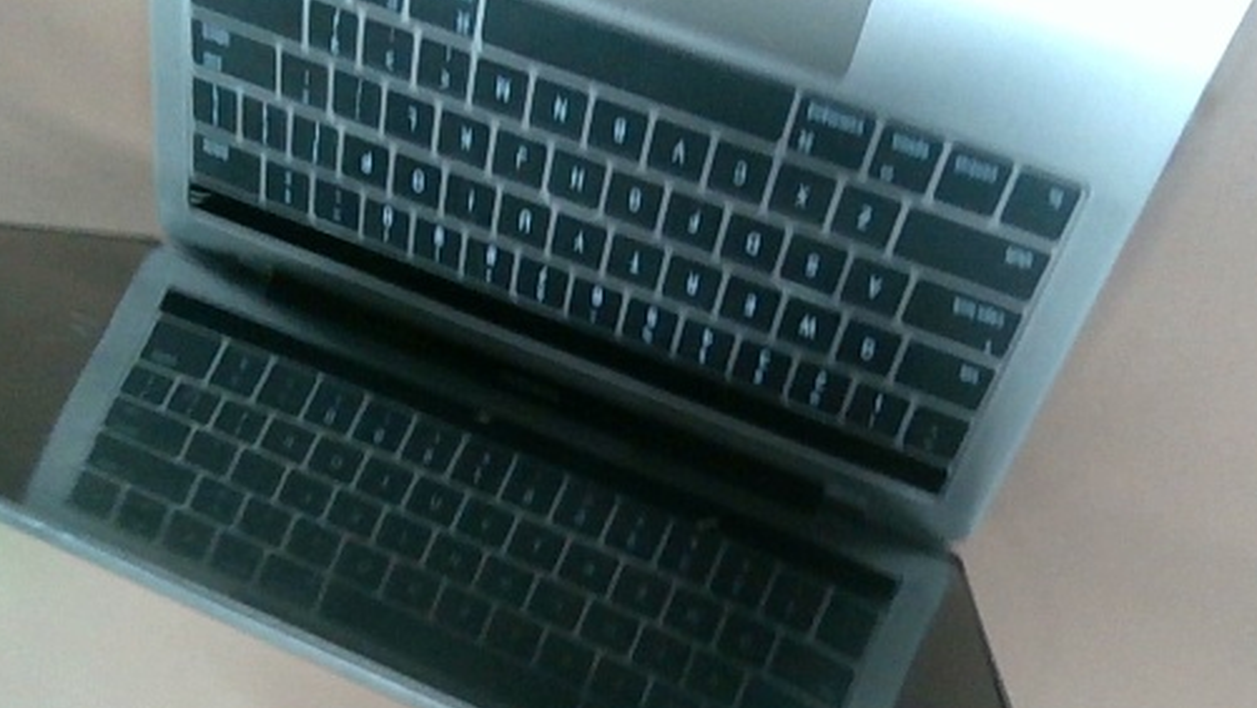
The picture puts the laptop seen at (x=651, y=197) at a depth of 11.4 in.
The keyboard seen at (x=819, y=267) lies at roughly 11.2 in from the camera.
The real width of the keyboard seen at (x=819, y=267) is roughly 4.0 in.
